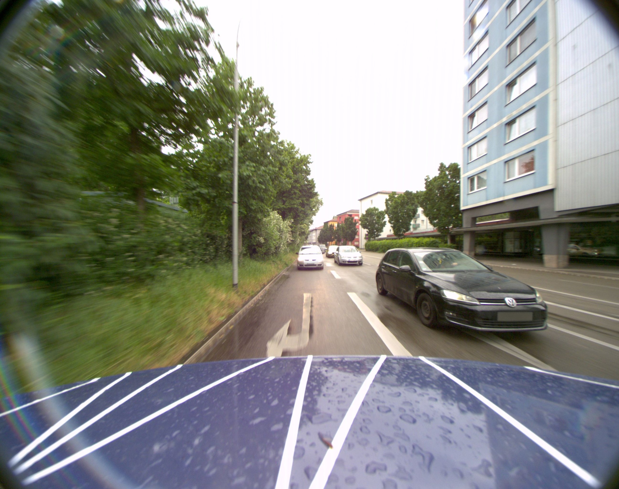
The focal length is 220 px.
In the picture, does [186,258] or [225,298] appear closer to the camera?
[225,298]

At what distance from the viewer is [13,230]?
2.27m

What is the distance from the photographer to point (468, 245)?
19686mm

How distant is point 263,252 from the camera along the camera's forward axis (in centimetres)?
1185

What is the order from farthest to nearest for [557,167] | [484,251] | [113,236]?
[484,251], [557,167], [113,236]

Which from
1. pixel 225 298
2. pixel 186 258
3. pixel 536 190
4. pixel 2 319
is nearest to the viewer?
pixel 2 319

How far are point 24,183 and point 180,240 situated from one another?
3.40 meters

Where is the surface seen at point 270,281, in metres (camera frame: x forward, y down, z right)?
(9.28, 1.47, -1.73)

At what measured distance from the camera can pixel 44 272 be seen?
2.09 metres

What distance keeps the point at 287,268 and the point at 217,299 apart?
32.8 feet

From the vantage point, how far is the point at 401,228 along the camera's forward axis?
118 feet

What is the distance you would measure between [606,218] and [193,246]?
1940 cm

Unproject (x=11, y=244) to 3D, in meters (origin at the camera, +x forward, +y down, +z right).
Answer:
(2.20, -0.02, -3.04)

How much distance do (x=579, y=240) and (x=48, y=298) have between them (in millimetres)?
27516

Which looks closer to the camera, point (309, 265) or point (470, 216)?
point (309, 265)

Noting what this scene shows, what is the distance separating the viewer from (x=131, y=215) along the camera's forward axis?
4.75 m

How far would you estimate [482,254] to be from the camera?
77.4 feet

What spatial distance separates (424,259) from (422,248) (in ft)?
78.3

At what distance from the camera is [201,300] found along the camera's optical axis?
4522 millimetres

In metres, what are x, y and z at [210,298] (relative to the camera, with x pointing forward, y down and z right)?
(4.80, 1.14, -2.21)

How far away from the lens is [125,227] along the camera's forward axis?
4309mm

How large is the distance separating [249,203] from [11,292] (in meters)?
6.35

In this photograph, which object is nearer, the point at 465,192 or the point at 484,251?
the point at 465,192
